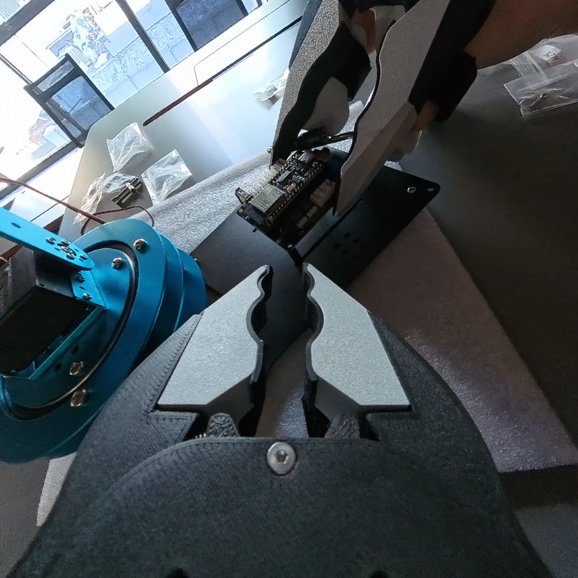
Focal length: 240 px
(1) Looking at this photo, what's the depth of the plate seen at (375, 225)?
Solution: 16.1 centimeters
(2) In the actual world, the plate seen at (375, 225) is how far from pixel (335, 195)?
Solution: 3.4 centimeters
(3) distance from camera to pixel (27, 477)?
Solution: 19.1 centimeters
(4) In this image, which is closer: pixel (189, 402) or pixel (253, 233)?
Solution: Pixel (189, 402)
(5) Find out if pixel (256, 327) is farther than 4 centimeters from the camera
Solution: Yes
(6) Depth to pixel (361, 9), please.
Solution: 13.8 centimeters
(7) how far apart pixel (540, 310) and pixel (27, 477)
Solution: 36.6 centimeters
